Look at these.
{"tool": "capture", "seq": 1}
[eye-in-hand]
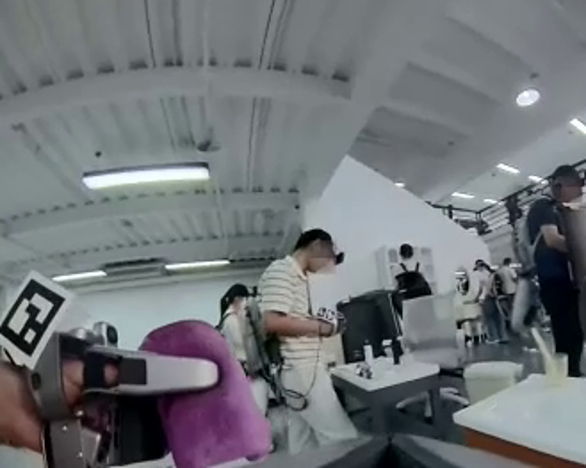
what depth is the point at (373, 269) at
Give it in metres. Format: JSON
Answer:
{"answer_m": 3.86}
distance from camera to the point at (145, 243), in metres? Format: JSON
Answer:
{"answer_m": 5.07}
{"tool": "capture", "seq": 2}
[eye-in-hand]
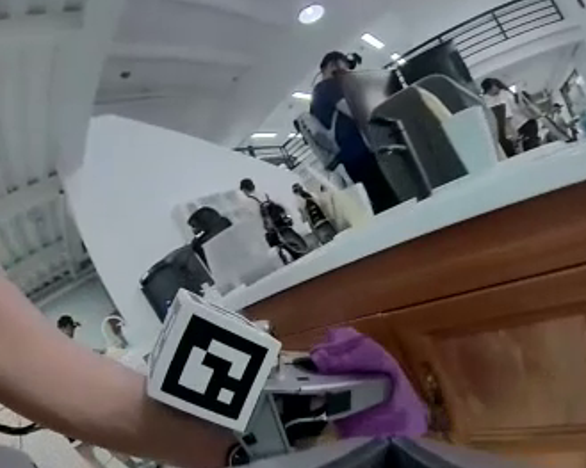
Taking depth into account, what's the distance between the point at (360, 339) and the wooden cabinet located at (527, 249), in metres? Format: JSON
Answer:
{"answer_m": 0.18}
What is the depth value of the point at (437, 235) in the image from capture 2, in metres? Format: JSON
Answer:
{"answer_m": 0.23}
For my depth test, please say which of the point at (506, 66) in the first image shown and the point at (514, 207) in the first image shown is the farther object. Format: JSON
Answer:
{"answer": "point at (514, 207) in the first image shown"}
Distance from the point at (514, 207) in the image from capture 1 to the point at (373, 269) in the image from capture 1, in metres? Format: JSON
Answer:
{"answer_m": 4.56}
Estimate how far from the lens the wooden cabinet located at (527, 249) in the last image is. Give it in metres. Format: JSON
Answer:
{"answer_m": 0.18}
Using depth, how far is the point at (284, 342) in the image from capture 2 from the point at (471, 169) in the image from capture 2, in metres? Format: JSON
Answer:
{"answer_m": 0.47}
